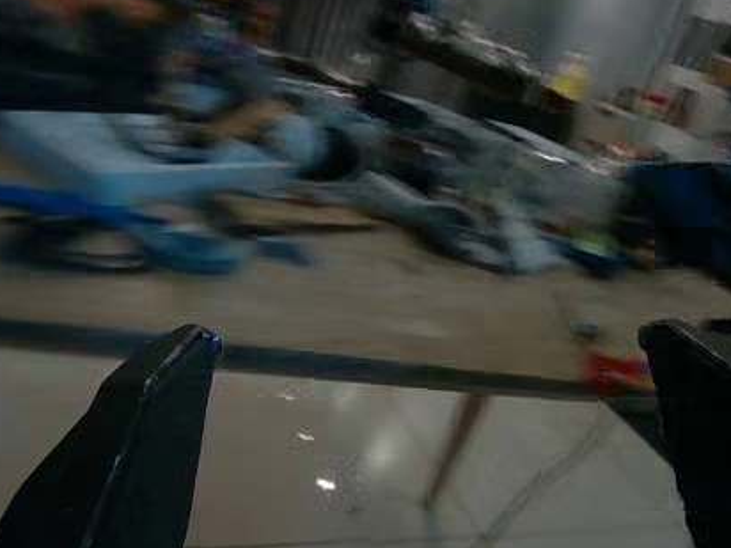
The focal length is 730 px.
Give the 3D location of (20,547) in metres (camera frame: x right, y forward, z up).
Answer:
(-0.032, 0.069, -0.025)

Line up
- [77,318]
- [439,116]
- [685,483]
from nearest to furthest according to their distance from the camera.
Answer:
[685,483] < [77,318] < [439,116]

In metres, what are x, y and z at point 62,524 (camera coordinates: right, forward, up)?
(-0.029, 0.070, -0.024)

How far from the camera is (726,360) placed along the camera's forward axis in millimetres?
88

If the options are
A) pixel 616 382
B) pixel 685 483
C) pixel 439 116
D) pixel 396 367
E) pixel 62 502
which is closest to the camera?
pixel 62 502

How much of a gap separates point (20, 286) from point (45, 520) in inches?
11.33

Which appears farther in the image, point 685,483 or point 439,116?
point 439,116

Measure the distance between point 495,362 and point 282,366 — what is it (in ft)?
0.420

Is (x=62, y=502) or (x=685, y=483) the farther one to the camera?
(x=685, y=483)

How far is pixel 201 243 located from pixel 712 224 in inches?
11.53

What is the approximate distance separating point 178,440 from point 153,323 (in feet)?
0.837

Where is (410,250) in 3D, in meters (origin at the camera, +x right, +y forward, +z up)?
(0.034, 0.534, 0.017)

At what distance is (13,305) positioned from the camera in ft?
1.034

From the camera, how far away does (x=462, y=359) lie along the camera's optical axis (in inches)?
15.90

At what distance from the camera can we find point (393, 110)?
780 millimetres

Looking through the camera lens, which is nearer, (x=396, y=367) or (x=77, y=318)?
(x=77, y=318)

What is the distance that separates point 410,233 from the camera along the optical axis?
57.0 centimetres

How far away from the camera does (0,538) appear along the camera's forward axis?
7.2 cm

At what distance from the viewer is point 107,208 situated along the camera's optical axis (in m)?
0.413

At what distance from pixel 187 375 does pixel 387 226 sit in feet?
1.571

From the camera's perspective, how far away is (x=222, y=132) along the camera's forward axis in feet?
1.907

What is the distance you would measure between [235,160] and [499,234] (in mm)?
235

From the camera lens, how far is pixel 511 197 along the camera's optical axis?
706 millimetres
